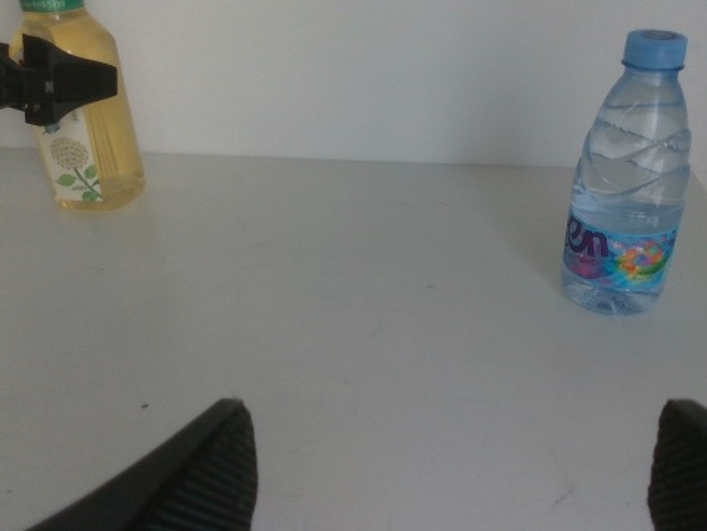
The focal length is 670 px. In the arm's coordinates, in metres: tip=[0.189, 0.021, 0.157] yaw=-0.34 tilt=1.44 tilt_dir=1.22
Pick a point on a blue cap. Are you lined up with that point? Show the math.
Blue cap: pixel (656, 46)
Spot straight below the gripper: below the image
Gap right in the image ≈ 0.113 m
Gap up in the image ≈ 0.266 m
Image right, in the arm's axes = (cos(yaw), sin(yaw)) = (cos(-0.34), sin(-0.34)) = (0.943, -0.333)
Image up, in the arm's axes = (-sin(yaw), cos(yaw)) = (0.333, 0.943)
Move = gap right * image right + gap up * image up = 0.113 * (0.943, -0.333) + 0.266 * (0.333, 0.943) = (0.195, 0.213) m
New position = tip + move = (0.189, 0.021) + (0.195, 0.213) = (0.384, 0.234) m
Length of the move = sqrt(0.195^2 + 0.213^2) = 0.289 m
Lined up (within 0.02 m)? 0.289 >= 0.02, so no
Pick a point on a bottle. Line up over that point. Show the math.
Bottle: pixel (634, 170)
Spot straight below the gripper: below the image
Gap right in the image ≈ 0.114 m
Gap up in the image ≈ 0.269 m
Image right, in the arm's axes = (cos(yaw), sin(yaw)) = (cos(-0.34), sin(-0.34)) = (0.943, -0.333)
Image up, in the arm's axes = (-sin(yaw), cos(yaw)) = (0.333, 0.943)
Move = gap right * image right + gap up * image up = 0.114 * (0.943, -0.333) + 0.269 * (0.333, 0.943) = (0.197, 0.216) m
New position = tip + move = (0.189, 0.021) + (0.197, 0.216) = (0.386, 0.237) m
Length of the move = sqrt(0.197^2 + 0.216^2) = 0.292 m
Lined up to begin with (within 0.02 m)? 0.292 >= 0.02, so no
